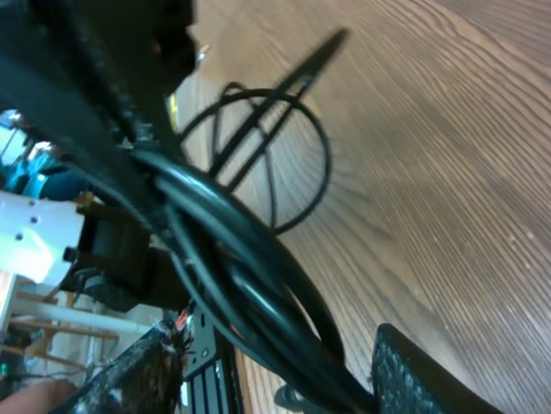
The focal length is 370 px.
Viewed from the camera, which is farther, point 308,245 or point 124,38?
point 308,245

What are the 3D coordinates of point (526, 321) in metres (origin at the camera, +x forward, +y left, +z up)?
(0.217, -0.150, -0.068)

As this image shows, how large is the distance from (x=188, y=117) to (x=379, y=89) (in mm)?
451

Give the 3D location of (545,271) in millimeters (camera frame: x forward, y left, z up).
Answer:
(219, -163, -39)

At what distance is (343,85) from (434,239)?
225 mm

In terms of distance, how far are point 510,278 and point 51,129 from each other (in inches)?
10.07

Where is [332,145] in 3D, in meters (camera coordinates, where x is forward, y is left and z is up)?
(0.401, -0.061, 0.066)

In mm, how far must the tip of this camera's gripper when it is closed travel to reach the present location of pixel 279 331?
3

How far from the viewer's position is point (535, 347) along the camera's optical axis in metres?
0.209

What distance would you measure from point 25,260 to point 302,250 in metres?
0.242

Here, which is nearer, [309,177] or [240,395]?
[240,395]

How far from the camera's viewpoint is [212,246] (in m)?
0.100

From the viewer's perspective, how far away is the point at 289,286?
3.85 inches

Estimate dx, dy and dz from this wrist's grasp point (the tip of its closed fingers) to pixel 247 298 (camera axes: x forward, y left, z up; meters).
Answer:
(0.006, 0.009, 0.010)

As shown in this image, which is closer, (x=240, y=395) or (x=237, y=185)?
(x=240, y=395)

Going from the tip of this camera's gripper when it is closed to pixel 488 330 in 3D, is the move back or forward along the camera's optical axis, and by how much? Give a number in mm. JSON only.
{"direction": "forward", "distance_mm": 134}

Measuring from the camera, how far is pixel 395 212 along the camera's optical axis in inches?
12.25

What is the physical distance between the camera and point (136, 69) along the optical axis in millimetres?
96

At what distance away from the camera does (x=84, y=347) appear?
8.180 feet

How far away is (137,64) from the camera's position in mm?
97

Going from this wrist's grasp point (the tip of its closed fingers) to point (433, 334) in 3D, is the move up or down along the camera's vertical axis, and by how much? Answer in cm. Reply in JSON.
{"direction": "down", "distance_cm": 5.3}

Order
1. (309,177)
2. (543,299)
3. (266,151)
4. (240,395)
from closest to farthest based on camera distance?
(543,299)
(240,395)
(309,177)
(266,151)

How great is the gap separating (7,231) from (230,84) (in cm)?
44.4

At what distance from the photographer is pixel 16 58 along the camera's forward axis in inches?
3.39

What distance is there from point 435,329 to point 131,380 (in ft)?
0.777

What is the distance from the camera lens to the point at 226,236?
0.311 ft

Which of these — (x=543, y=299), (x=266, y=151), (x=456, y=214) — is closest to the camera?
(x=543, y=299)
